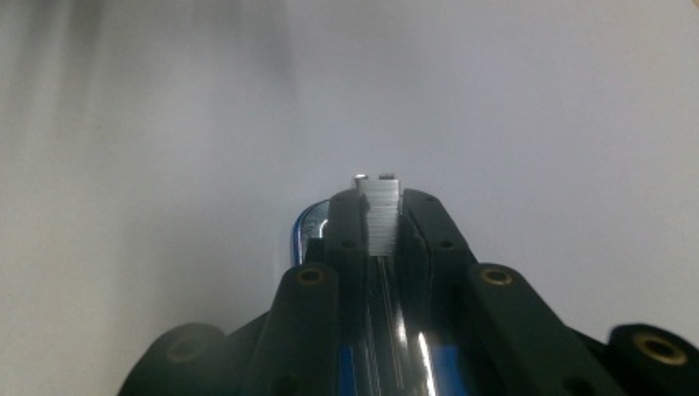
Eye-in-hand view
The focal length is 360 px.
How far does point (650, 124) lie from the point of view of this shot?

19.5 centimeters.

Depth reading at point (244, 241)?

14.9 centimeters.

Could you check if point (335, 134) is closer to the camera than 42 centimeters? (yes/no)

Yes.

